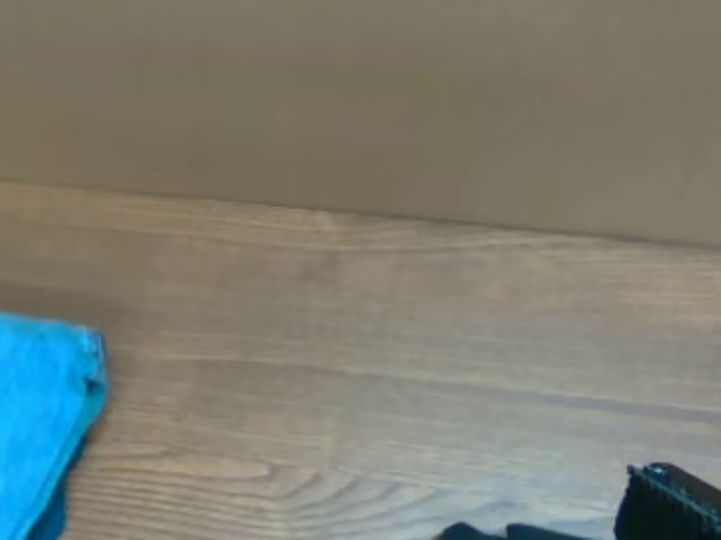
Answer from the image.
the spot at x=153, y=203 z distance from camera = 74.4 cm
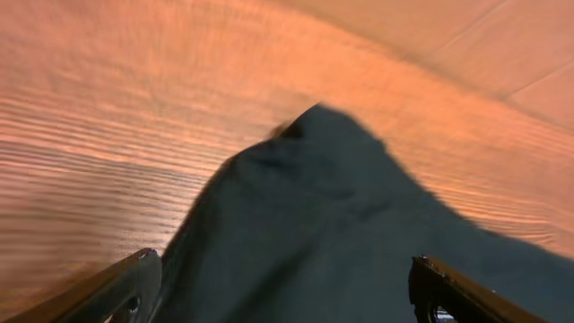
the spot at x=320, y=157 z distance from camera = 19.4 cm
